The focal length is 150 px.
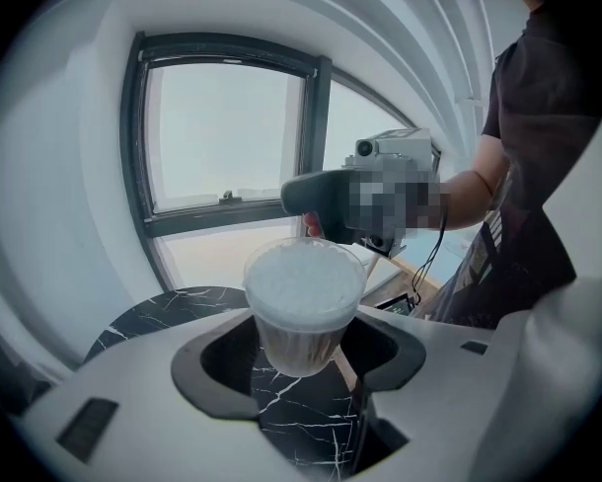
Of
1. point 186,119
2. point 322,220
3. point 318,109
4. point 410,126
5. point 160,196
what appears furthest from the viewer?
point 410,126

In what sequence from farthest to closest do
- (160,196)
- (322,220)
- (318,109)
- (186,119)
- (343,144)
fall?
(343,144), (318,109), (160,196), (186,119), (322,220)

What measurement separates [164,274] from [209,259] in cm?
26.6

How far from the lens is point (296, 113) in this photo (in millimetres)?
661

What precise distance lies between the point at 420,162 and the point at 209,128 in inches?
31.12

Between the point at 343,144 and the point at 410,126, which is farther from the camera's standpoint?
the point at 410,126

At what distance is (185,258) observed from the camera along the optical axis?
70.5cm

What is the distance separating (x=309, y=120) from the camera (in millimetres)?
655

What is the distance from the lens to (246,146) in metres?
0.639

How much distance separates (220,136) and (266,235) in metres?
0.599

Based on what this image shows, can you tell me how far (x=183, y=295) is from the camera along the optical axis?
44.5 centimetres

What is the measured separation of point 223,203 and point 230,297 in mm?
458

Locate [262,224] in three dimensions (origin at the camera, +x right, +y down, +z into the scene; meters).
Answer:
(-0.230, -0.096, 0.862)

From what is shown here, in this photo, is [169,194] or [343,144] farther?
[343,144]

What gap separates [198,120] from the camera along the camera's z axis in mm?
470

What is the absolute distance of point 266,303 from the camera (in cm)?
7.4

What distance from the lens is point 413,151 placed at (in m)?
0.117

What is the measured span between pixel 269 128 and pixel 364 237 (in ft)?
2.543

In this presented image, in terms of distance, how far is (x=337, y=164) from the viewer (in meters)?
0.893

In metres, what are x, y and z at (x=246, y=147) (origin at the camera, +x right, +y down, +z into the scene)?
(-0.270, -0.464, 0.641)

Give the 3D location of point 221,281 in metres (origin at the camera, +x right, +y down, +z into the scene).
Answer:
(-0.519, 0.265, 0.894)

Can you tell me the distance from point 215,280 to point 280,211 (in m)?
0.605

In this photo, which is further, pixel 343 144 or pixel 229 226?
pixel 343 144
